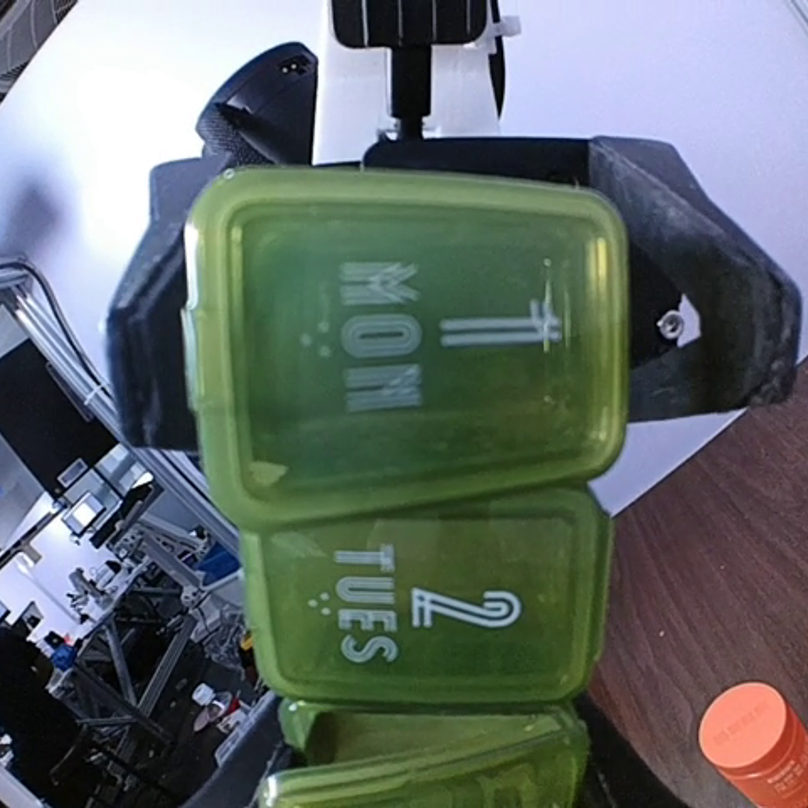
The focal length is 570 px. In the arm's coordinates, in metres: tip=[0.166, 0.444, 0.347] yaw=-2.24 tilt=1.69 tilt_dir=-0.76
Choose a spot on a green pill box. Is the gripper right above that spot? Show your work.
Green pill box: at (406, 489)
Spot straight below the gripper: below the image
Error right in the image ≈ 0.031 m
Error up in the image ≈ -0.019 m (measured parallel to the ground, though from here the point appears above the landing spot)
Image right, in the arm's axes = (cos(yaw), sin(yaw)) = (cos(-2.24), sin(-2.24)) = (-0.620, -0.784)
Image up, in the arm's axes = (-sin(yaw), cos(yaw)) = (0.784, -0.620)
Move = error right · image right + error up · image up = 0.031 · (-0.620, -0.784) + (-0.019) · (0.784, -0.620) = (-0.034, -0.013) m
Target = tip + move = (0.166, 0.444) + (-0.034, -0.013) = (0.132, 0.431) m
Distance to move = √((-0.034)² + (-0.013)²) = 0.036 m
Lined up (within 0.02 m)? 0.036 ≥ 0.02, so no
